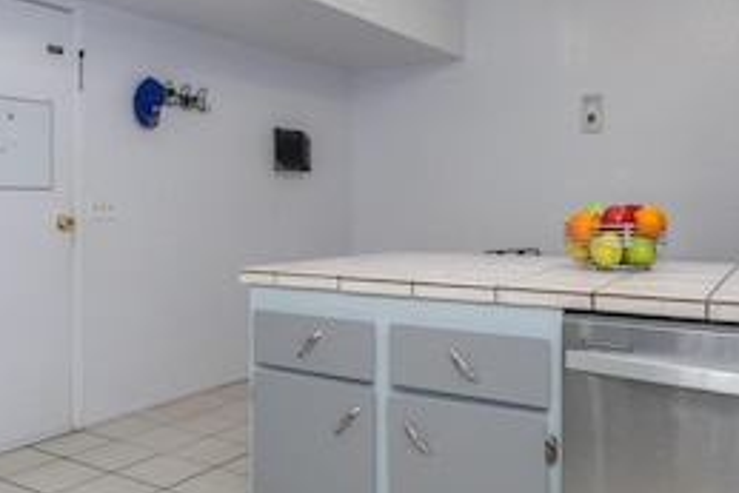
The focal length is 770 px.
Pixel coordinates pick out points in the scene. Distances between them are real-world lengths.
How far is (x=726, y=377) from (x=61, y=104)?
2.99 meters

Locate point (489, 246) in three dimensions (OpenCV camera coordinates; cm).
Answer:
(76, -1, 522)

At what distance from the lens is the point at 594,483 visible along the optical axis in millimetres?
1601

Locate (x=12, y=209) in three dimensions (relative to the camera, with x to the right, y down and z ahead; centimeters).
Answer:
(-157, -17, 322)

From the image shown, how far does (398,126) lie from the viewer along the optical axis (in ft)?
17.9

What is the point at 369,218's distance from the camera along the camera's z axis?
220 inches

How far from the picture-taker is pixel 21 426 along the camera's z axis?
3.31 meters

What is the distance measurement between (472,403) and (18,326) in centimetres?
235

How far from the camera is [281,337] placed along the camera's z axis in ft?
6.52

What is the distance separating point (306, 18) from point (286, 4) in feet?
0.98

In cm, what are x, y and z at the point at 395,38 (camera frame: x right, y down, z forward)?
(12, -119, 435)

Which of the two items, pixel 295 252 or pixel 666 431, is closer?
pixel 666 431

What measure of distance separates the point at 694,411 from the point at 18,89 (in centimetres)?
291

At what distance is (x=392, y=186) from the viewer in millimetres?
5486

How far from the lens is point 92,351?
144 inches

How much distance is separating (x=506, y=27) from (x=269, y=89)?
1.58 metres

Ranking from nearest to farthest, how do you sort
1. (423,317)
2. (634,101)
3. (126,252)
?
(423,317)
(126,252)
(634,101)

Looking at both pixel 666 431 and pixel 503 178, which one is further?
pixel 503 178

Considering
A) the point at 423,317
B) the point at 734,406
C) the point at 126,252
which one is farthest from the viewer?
the point at 126,252

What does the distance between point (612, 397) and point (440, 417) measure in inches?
14.9

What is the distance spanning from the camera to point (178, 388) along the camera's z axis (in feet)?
13.7

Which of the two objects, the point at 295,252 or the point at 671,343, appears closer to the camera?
the point at 671,343

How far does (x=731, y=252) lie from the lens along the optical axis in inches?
184
